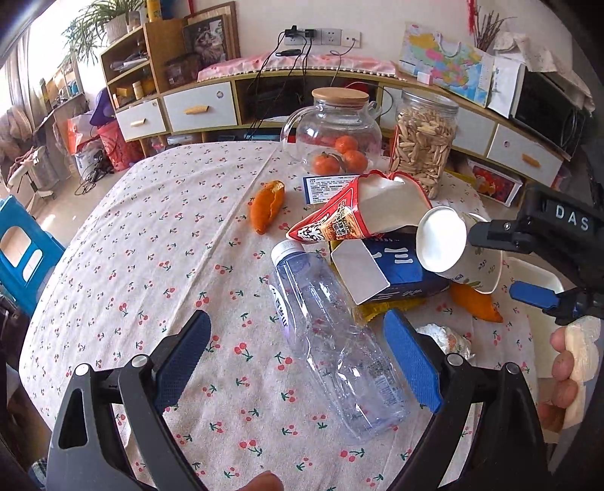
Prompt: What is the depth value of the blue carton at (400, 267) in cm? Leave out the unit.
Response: 16

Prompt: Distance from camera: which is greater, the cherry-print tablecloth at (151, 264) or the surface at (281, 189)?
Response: surface at (281, 189)

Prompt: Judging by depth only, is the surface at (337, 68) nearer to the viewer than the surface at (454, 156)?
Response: yes

